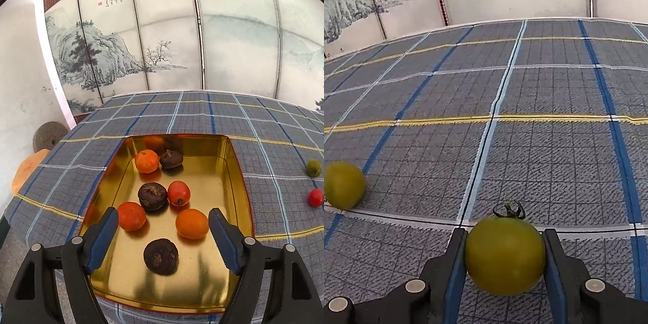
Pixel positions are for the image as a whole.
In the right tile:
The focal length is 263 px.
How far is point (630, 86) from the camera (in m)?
0.241
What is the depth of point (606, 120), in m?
0.208
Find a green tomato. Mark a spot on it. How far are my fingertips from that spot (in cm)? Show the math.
Where the fingertips would meet: at (506, 242), depth: about 12.9 cm
Green tomato: at (506, 253), depth: about 9.2 cm
Ahead = object depth - fingertip depth = 9.2 - 12.9 = -3.7 cm
Right of the fingertips: about 0.0 cm
Down from the fingertips: about -0.6 cm
Straight-line distance = sqrt(ahead^2 + right^2 + down^2) = sqrt((-3.7)^2 + 0.0^2 + (-0.6)^2) = 3.7 cm
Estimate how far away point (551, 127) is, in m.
0.211
